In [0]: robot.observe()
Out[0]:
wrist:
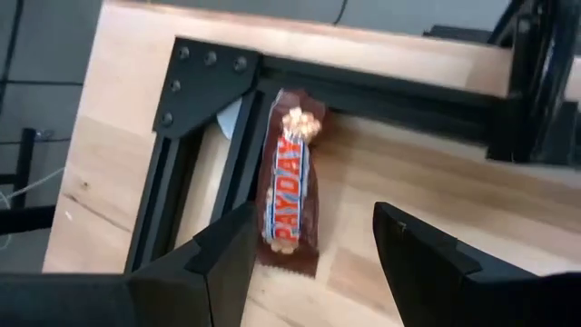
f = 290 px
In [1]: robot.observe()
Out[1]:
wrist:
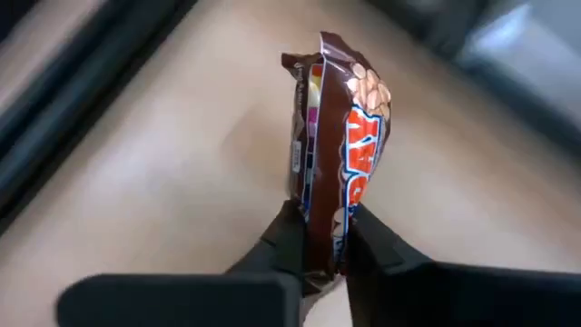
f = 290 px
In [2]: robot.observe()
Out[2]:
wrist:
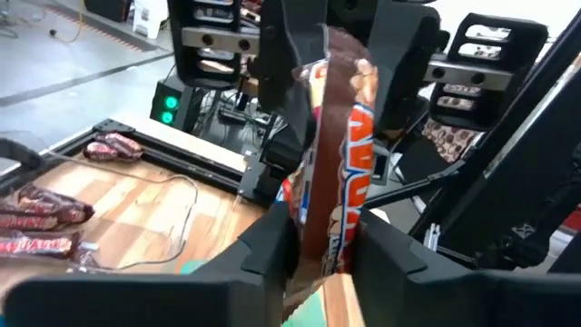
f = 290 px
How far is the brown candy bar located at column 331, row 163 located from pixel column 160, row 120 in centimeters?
224.7 centimeters
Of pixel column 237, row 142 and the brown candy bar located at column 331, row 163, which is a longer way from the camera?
pixel column 237, row 142
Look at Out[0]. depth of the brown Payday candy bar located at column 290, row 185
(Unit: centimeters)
13.9 centimeters
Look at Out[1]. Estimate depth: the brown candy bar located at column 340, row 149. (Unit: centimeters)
7.6 centimeters
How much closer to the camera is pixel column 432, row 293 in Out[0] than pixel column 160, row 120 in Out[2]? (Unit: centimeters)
201.7 centimeters
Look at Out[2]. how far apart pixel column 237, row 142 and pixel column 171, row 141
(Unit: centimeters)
187.7 centimeters
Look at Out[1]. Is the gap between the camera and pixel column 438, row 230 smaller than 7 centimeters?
nope
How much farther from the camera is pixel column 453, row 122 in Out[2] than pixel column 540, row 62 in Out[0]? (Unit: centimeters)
6.9 centimeters
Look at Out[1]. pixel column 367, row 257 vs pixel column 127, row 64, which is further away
pixel column 127, row 64
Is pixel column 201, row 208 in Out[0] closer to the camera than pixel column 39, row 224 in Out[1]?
nope
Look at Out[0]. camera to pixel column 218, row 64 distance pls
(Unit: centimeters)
16.3 centimeters
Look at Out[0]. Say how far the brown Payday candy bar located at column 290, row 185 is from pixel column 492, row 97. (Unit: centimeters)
9.0 centimeters
